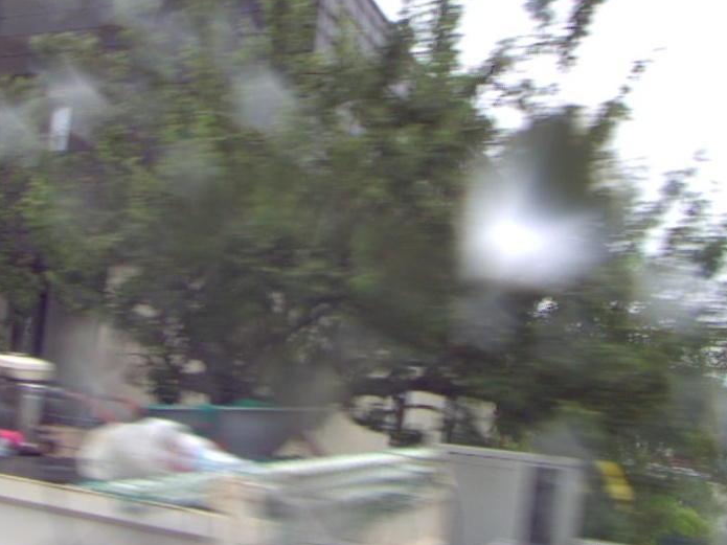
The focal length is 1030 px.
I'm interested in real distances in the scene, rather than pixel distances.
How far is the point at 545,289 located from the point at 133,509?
340 centimetres

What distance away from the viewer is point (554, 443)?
6.01m

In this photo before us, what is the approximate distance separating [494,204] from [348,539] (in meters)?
4.16

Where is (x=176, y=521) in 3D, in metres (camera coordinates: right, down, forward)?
(-0.54, 0.70, 2.92)

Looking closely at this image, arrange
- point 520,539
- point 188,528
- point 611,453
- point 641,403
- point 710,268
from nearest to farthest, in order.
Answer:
point 188,528
point 520,539
point 710,268
point 611,453
point 641,403

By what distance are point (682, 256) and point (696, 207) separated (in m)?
0.81

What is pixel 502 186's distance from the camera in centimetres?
622

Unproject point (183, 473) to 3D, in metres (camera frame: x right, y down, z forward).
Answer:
(-0.66, 0.71, 3.71)

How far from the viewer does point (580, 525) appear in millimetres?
5784

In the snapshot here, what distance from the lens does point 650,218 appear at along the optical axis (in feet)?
25.8

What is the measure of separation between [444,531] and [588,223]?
2.48 m

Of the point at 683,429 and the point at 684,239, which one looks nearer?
the point at 683,429

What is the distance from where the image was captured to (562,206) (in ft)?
21.2

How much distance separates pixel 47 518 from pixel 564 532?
3332 millimetres

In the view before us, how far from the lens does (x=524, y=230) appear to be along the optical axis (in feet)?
19.2

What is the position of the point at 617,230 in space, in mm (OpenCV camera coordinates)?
(1405, -198, 6277)

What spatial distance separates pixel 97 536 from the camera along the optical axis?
9.92 feet

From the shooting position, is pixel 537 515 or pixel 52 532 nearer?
pixel 52 532

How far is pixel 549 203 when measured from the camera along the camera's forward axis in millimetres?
7070

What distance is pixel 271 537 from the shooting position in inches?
111

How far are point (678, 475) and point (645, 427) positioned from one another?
530 millimetres

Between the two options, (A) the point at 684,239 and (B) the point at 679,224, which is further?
(B) the point at 679,224

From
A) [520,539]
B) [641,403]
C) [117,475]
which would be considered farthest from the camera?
[641,403]
